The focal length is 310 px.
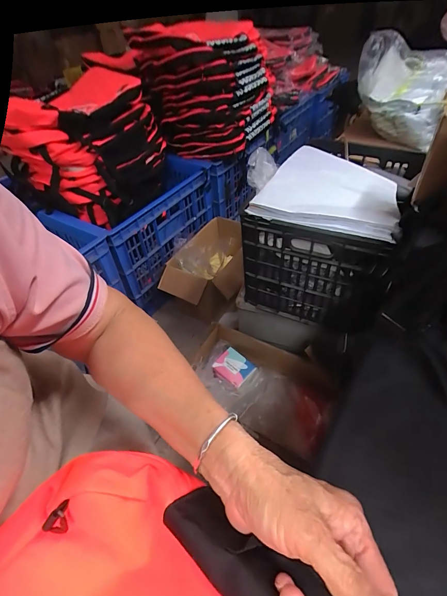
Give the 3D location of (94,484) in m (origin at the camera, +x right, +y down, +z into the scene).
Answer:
(-0.111, 0.160, 0.270)

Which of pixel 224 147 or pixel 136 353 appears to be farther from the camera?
pixel 224 147

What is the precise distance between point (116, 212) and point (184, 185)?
0.29 m

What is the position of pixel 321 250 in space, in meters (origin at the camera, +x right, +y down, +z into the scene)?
(0.201, -0.098, 0.645)

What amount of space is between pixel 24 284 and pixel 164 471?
0.20m

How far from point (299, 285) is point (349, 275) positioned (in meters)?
0.11

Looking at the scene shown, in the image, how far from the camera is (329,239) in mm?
619

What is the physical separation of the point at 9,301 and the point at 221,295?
1.02 meters

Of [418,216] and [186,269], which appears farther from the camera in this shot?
[186,269]

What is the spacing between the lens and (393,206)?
683mm

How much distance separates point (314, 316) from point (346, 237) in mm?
245

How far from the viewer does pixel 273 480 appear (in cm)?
21.2

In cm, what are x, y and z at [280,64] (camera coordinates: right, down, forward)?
(30.2, -123.4, 166.6)

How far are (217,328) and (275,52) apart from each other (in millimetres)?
1474

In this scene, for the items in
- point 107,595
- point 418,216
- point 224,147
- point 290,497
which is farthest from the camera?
point 224,147

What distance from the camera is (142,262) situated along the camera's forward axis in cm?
125.4

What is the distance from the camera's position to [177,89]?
1.23m

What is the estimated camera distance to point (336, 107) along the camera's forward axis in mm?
1756

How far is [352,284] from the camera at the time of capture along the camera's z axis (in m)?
0.67

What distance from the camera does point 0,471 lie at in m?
0.20

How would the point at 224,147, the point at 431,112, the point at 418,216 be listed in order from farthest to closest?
the point at 224,147, the point at 431,112, the point at 418,216

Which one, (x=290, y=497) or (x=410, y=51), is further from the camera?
(x=410, y=51)

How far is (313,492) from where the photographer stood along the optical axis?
20.4 cm
